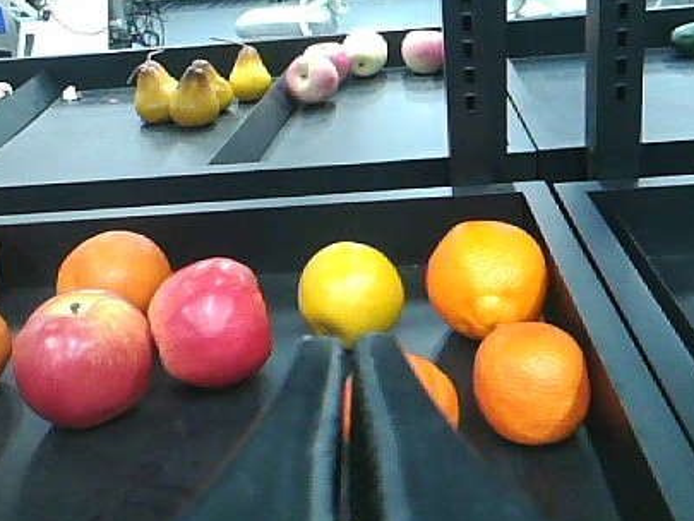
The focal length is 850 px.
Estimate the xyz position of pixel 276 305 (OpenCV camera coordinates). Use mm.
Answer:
(-63, 40, 767)

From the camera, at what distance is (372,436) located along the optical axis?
0.092 m

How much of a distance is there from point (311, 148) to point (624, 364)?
70.5 centimetres

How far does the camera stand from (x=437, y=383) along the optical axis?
0.529 m

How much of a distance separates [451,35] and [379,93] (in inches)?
24.88

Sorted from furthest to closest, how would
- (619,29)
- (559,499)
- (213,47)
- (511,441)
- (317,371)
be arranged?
(213,47), (619,29), (511,441), (559,499), (317,371)

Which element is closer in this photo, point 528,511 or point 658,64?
point 528,511

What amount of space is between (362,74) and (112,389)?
38.84 inches

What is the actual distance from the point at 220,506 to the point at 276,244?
73.7 centimetres

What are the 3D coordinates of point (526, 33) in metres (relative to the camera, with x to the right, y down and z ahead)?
(0.319, -0.403, 1.481)

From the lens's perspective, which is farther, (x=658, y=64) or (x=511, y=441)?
(x=658, y=64)

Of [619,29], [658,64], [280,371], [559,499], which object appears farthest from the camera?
[658,64]

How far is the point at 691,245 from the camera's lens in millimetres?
782

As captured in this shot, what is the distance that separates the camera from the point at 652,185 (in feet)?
2.501

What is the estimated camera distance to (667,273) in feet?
2.484

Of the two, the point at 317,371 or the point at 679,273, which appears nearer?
the point at 317,371

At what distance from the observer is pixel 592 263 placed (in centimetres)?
65.8

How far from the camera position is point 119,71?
5.074 feet

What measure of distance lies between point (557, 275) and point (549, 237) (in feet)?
0.204

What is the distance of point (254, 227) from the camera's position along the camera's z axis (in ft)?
2.637

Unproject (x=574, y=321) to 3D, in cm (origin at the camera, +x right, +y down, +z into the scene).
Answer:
(15.5, 4.1, 58.4)

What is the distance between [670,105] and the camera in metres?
1.189

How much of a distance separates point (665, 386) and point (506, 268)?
6.52 inches
